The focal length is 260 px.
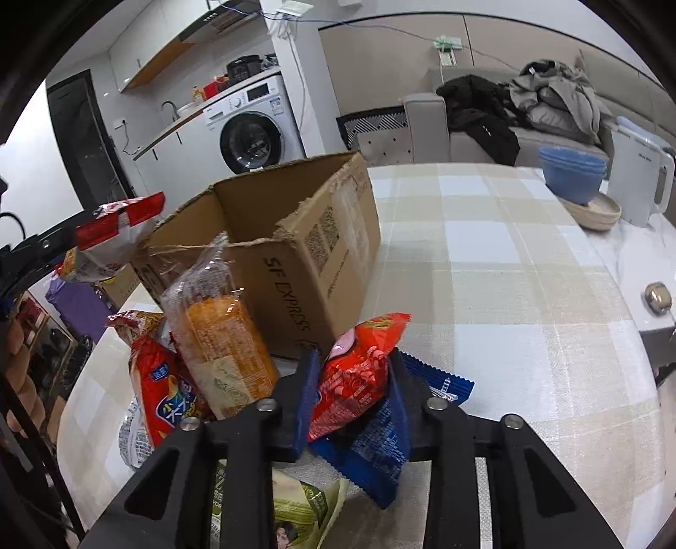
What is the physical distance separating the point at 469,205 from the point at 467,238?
86mm

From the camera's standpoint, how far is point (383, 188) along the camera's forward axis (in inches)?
15.69

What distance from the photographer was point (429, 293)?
221 mm

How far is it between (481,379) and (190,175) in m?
2.453

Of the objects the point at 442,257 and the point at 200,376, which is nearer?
the point at 200,376

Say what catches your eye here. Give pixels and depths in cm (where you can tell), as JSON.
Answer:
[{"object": "white kettle", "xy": [638, 182]}, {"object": "small red snack packet", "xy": [355, 376], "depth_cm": 10.6}, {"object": "blue packet", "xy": [380, 448], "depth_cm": 10.8}, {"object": "green bag", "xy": [304, 515]}, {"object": "orange clear-wrapped pack", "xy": [220, 346]}]

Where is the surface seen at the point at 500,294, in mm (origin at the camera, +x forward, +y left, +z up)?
(201, -133, -1)

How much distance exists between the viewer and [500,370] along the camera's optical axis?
0.155m

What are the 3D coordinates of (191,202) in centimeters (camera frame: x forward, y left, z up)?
(25.9, 19.2, 10.9)

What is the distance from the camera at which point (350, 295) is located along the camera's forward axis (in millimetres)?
194

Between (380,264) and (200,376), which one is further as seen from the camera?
(380,264)

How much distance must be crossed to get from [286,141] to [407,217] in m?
1.524

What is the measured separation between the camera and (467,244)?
256mm

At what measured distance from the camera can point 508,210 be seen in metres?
0.288

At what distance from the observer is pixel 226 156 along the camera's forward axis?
5.019 ft

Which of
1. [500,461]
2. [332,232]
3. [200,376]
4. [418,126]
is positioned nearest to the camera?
[500,461]

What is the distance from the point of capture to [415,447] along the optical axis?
62 millimetres

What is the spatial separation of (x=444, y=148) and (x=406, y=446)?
1367 mm
